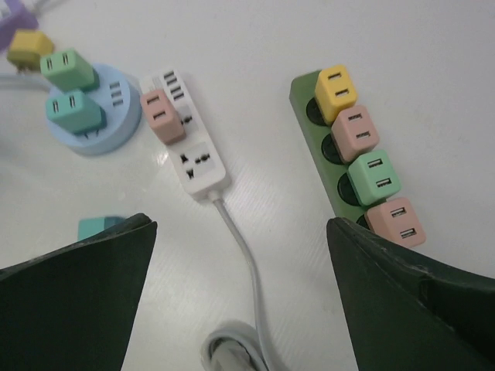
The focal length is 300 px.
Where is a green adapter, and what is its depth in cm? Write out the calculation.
Position in the image: (373, 178)
Opposite edges: (363, 155), (382, 199)
Apparent size = √((382 − 363)² + (199 − 155)²) = 48 px
Real size ≈ 4.0 cm
Depth = focal length × real size ÷ apparent size = 300 × 4.0 ÷ 48 = 25.0 cm
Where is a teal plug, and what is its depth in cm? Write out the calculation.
Position in the image: (73, 110)
Opposite edges: (68, 92), (81, 133)
Apparent size = √((81 − 68)² + (133 − 92)²) = 43 px
Real size ≈ 4.6 cm
Depth = focal length × real size ÷ apparent size = 300 × 4.6 ÷ 43 = 32.1 cm
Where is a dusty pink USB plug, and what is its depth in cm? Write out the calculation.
Position in the image: (160, 114)
Opposite edges: (149, 91), (174, 142)
Apparent size = √((174 − 149)² + (142 − 91)²) = 57 px
Real size ≈ 5.5 cm
Depth = focal length × real size ÷ apparent size = 300 × 5.5 ÷ 57 = 28.9 cm
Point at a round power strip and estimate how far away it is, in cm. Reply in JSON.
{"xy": [116, 96], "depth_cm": 34.9}
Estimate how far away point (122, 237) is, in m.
0.111
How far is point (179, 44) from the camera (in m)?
0.391
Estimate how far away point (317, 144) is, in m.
0.312
